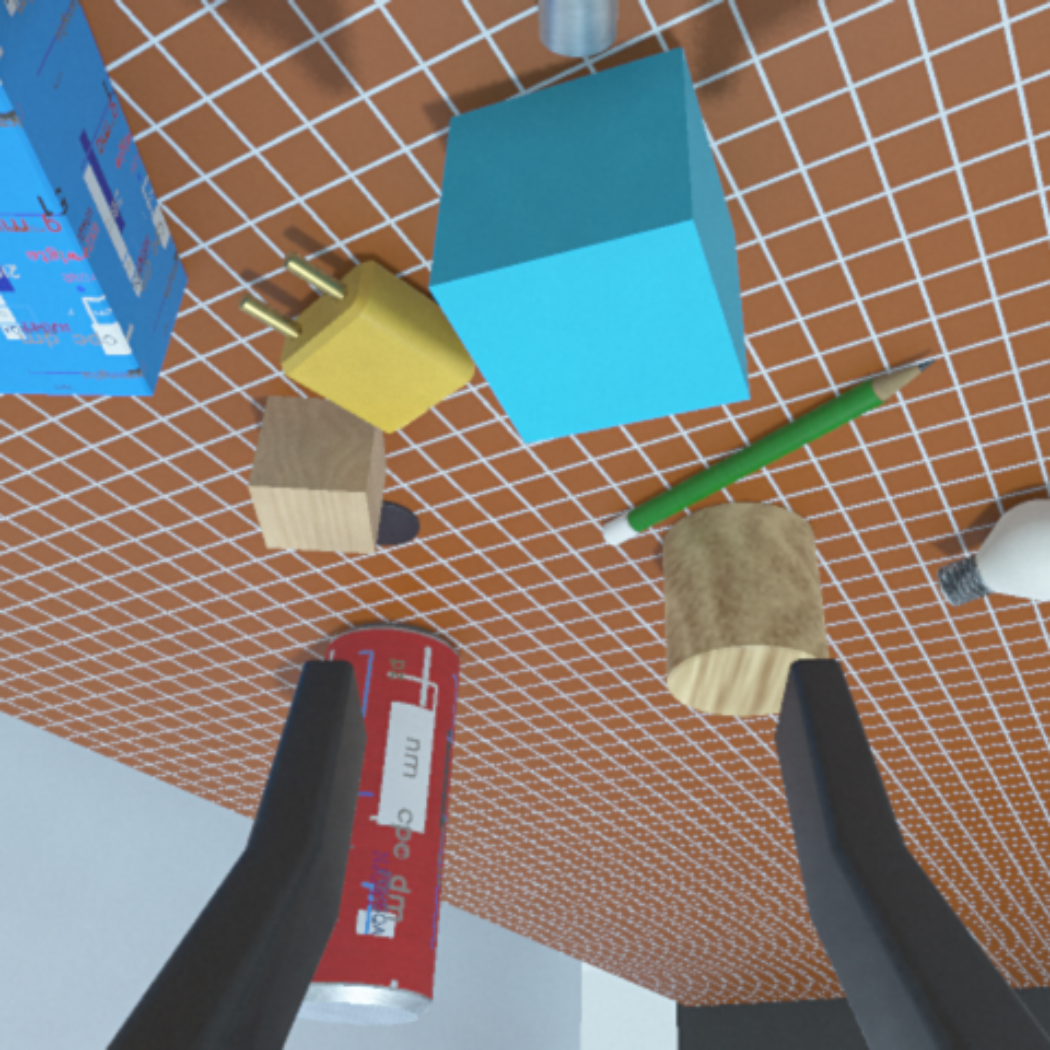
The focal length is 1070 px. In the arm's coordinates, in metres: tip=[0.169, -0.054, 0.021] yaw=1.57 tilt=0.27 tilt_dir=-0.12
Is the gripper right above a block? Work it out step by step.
Block: pixel (591, 252)
Where the gripper would land: (580, 266)
Gap right in the image ≈ 0.002 m
Gap up in the image ≈ 0.004 m
Image right, in the arm's axes = (cos(yaw), sin(yaw)) = (cos(1.57), sin(1.57)) = (0.001, 1.000)
Image up, in the arm's axes = (-sin(yaw), cos(yaw)) = (-1.000, 0.001)
Move = gap right × image right + gap up × image up = 0.002 × (0.001, 1.000) + 0.004 × (-1.000, 0.001) = (-0.004, 0.002) m
Target = tip + move = (0.169, -0.054) + (-0.004, 0.002) = (0.165, -0.052) m
Length of the move = √((-0.004)² + 0.002²) = 0.004 m
Lined up (within 0.02 m)? 0.004 < 0.02, so yes
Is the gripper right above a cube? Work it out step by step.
Cube: pixel (318, 477)
Where the gripper would land: (580, 266)
Gap right in the image ≈ -0.068 m
Gap up in the image ≈ -0.097 m
Image right, in the arm's axes = (cos(yaw), sin(yaw)) = (cos(1.57), sin(1.57)) = (0.001, 1.000)
Image up, in the arm's axes = (-sin(yaw), cos(yaw)) = (-1.000, 0.001)
Move = gap right × image right + gap up × image up = -0.068 × (0.001, 1.000) + (-0.097) × (-1.000, 0.001) = (0.097, -0.068) m
Target = tip + move = (0.169, -0.054) + (0.097, -0.068) = (0.266, -0.122) m
Length of the move = √(0.097² + (-0.068)²) = 0.118 m
Lined up (within 0.02 m)? 0.118 ≥ 0.02, so no
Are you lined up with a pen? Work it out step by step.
Pen: pixel (762, 453)
Where the gripper would land: (580, 266)
Gap right in the image ≈ 0.053 m
Gap up in the image ≈ -0.109 m
Image right, in the arm's axes = (cos(yaw), sin(yaw)) = (cos(1.57), sin(1.57)) = (0.001, 1.000)
Image up, in the arm's axes = (-sin(yaw), cos(yaw)) = (-1.000, 0.001)
Move = gap right × image right + gap up × image up = 0.053 × (0.001, 1.000) + (-0.109) × (-1.000, 0.001) = (0.109, 0.053) m
Target = tip + move = (0.169, -0.054) + (0.109, 0.053) = (0.278, -0.001) m
Length of the move = √(0.109² + 0.053²) = 0.121 m
Lined up (within 0.02 m)? 0.121 ≥ 0.02, so no
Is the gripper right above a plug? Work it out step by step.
Plug: pixel (368, 344)
Where the gripper would land: (580, 266)
Gap right in the image ≈ -0.049 m
Gap up in the image ≈ -0.054 m
Image right, in the arm's axes = (cos(yaw), sin(yaw)) = (cos(1.57), sin(1.57)) = (0.001, 1.000)
Image up, in the arm's axes = (-sin(yaw), cos(yaw)) = (-1.000, 0.001)
Move = gap right × image right + gap up × image up = -0.049 × (0.001, 1.000) + (-0.054) × (-1.000, 0.001) = (0.054, -0.049) m
Target = tip + move = (0.169, -0.054) + (0.054, -0.049) = (0.223, -0.103) m
Length of the move = √(0.054² + (-0.049)²) = 0.073 m
Lined up (within 0.02 m)? 0.073 ≥ 0.02, so no
